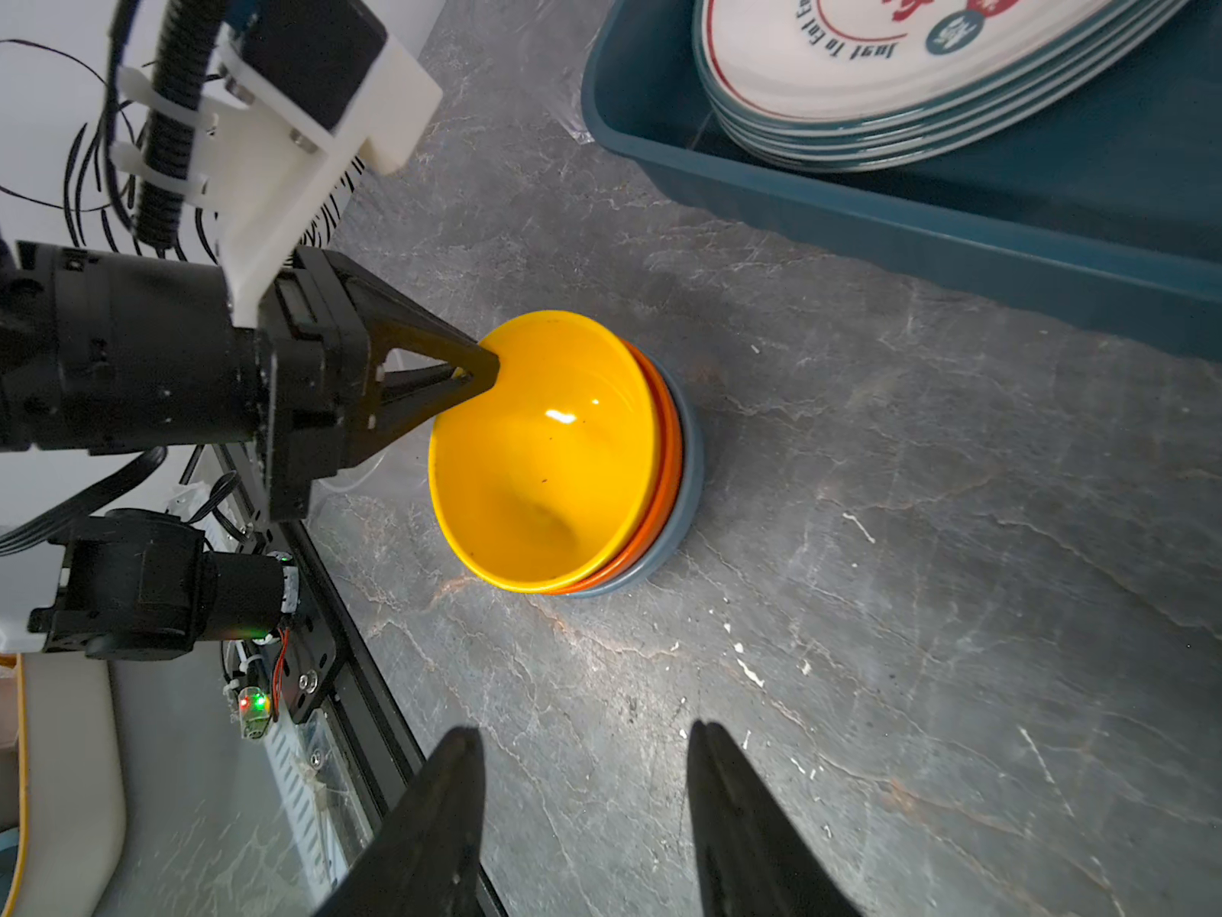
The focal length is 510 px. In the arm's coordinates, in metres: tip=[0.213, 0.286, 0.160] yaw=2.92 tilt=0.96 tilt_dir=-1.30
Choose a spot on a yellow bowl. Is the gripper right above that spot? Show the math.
Yellow bowl: pixel (544, 456)
Going straight down, the gripper lands at: (777, 690)
Gap right in the image ≈ -0.095 m
Gap up in the image ≈ 0.105 m
Image right, in the arm's axes = (cos(yaw), sin(yaw)) = (cos(2.92), sin(2.92)) = (-0.976, 0.220)
Image up, in the arm's axes = (-sin(yaw), cos(yaw)) = (-0.220, -0.976)
Move = gap right × image right + gap up × image up = -0.095 × (-0.976, 0.220) + 0.105 × (-0.220, -0.976) = (0.070, -0.123) m
Goal = tip + move = (0.213, 0.286) + (0.070, -0.123) = (0.283, 0.163) m
Length of the move = √(0.070² + (-0.123)²) = 0.142 m
Lined up (within 0.02 m)? 0.142 ≥ 0.02, so no
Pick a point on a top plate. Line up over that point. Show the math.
Top plate: pixel (804, 59)
Going straight down, the gripper lands at: (777, 690)
Gap right in the image ≈ 0.054 m
Gap up in the image ≈ 0.256 m
Image right, in the arm's axes = (cos(yaw), sin(yaw)) = (cos(2.92), sin(2.92)) = (-0.976, 0.220)
Image up, in the arm's axes = (-sin(yaw), cos(yaw)) = (-0.220, -0.976)
Move = gap right × image right + gap up × image up = 0.054 × (-0.976, 0.220) + 0.256 × (-0.220, -0.976) = (-0.109, -0.238) m
Goal = tip + move = (0.213, 0.286) + (-0.109, -0.238) = (0.104, 0.048) m
Length of the move = √((-0.109)² + (-0.238)²) = 0.262 m
Already lined up (within 0.02 m)? 0.262 ≥ 0.02, so no
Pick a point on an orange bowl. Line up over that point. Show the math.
Orange bowl: pixel (671, 441)
Going straight down, the gripper lands at: (777, 690)
Gap right in the image ≈ -0.018 m
Gap up in the image ≈ 0.090 m
Image right, in the arm's axes = (cos(yaw), sin(yaw)) = (cos(2.92), sin(2.92)) = (-0.976, 0.220)
Image up, in the arm's axes = (-sin(yaw), cos(yaw)) = (-0.220, -0.976)
Move = gap right × image right + gap up × image up = -0.018 × (-0.976, 0.220) + 0.090 × (-0.220, -0.976) = (-0.002, -0.092) m
Goal = tip + move = (0.213, 0.286) + (-0.002, -0.092) = (0.211, 0.194) m
Length of the move = √((-0.002)² + (-0.092)²) = 0.092 m
Already lined up (within 0.02 m)? 0.092 ≥ 0.02, so no
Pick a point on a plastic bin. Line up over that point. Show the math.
Plastic bin: pixel (1140, 215)
Going straight down, the gripper lands at: (777, 690)
Gap right in the image ≈ 0.144 m
Gap up in the image ≈ 0.148 m
Image right, in the arm's axes = (cos(yaw), sin(yaw)) = (cos(2.92), sin(2.92)) = (-0.976, 0.220)
Image up, in the arm's axes = (-sin(yaw), cos(yaw)) = (-0.220, -0.976)
Move = gap right × image right + gap up × image up = 0.144 × (-0.976, 0.220) + 0.148 × (-0.220, -0.976) = (-0.173, -0.113) m
Goal = tip + move = (0.213, 0.286) + (-0.173, -0.113) = (0.040, 0.173) m
Length of the move = √((-0.173)² + (-0.113)²) = 0.207 m
Already lined up (within 0.02 m)? 0.207 ≥ 0.02, so no
